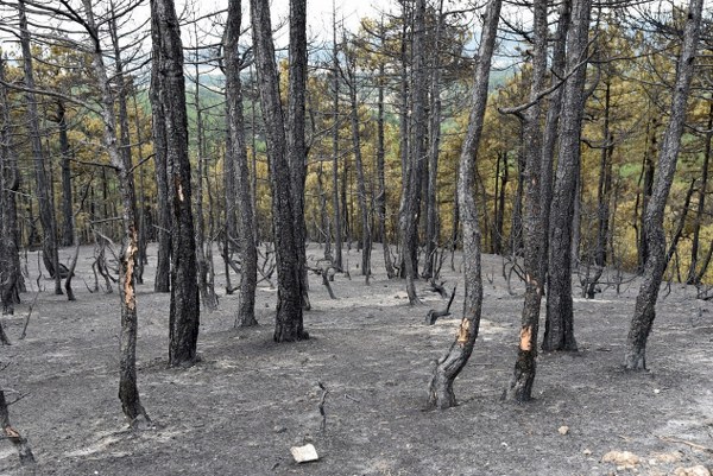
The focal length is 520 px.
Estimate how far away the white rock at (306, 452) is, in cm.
460.9
